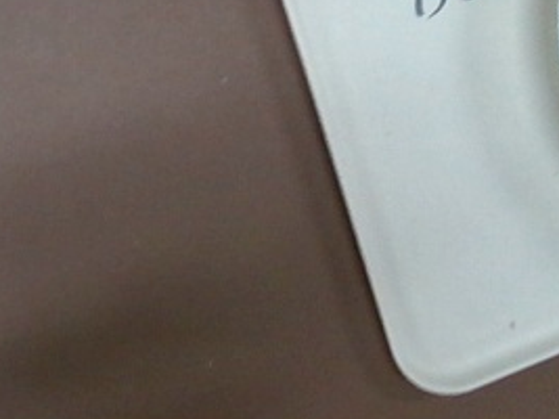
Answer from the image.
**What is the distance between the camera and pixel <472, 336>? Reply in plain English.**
Looking through the camera, pixel <472, 336> is about 0.423 meters away.

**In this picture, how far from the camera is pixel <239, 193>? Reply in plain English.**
From the viewpoint of this photo, pixel <239, 193> is 0.383 meters away.

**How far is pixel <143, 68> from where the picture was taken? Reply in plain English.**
Judging by eye, pixel <143, 68> is 0.365 meters from the camera.

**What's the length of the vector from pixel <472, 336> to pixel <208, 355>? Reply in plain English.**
The 3D distance between pixel <472, 336> and pixel <208, 355> comes to 0.135 meters.

